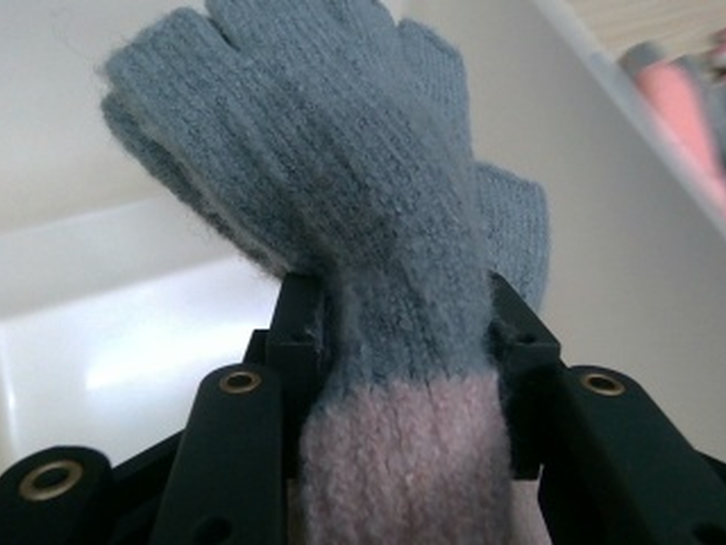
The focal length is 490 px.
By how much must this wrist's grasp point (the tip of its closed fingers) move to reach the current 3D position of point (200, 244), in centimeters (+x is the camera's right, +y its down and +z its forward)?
(-9.0, -2.2, 13.8)

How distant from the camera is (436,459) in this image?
0.07 meters

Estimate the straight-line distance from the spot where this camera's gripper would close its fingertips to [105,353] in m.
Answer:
0.17

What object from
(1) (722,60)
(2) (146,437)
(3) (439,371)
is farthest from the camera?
(1) (722,60)

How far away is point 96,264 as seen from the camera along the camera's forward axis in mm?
238

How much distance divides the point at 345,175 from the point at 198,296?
0.18 metres

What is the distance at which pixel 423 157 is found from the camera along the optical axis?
85 mm

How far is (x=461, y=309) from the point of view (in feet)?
0.27

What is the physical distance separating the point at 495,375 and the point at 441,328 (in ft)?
0.04

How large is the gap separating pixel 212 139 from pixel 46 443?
18.4 centimetres

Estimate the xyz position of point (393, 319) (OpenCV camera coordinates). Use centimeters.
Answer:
(0.5, 0.8, 8.1)

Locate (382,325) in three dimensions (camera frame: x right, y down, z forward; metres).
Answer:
(0.003, 0.009, 0.081)

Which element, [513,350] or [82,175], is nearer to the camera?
[513,350]

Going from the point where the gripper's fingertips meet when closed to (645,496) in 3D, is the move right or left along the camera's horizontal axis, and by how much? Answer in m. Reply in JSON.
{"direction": "right", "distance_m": 0.023}

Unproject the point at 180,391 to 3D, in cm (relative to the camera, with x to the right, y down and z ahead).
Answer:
(-8.3, 5.4, 22.0)

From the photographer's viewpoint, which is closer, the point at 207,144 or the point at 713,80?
the point at 207,144

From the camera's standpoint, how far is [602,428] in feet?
0.20

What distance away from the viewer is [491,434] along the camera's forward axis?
0.248ft

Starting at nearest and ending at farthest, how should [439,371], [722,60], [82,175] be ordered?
1. [439,371]
2. [82,175]
3. [722,60]

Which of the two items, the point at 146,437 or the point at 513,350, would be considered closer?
the point at 513,350

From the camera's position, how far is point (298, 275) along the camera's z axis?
0.09m

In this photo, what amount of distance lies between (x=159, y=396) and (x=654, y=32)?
1.495ft

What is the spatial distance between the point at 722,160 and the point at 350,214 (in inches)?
12.39

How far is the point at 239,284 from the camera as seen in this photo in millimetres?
247

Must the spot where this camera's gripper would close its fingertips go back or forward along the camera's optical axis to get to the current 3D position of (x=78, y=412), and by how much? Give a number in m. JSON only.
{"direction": "forward", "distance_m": 0.095}

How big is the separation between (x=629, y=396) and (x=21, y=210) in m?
0.27

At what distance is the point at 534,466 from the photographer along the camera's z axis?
0.259ft
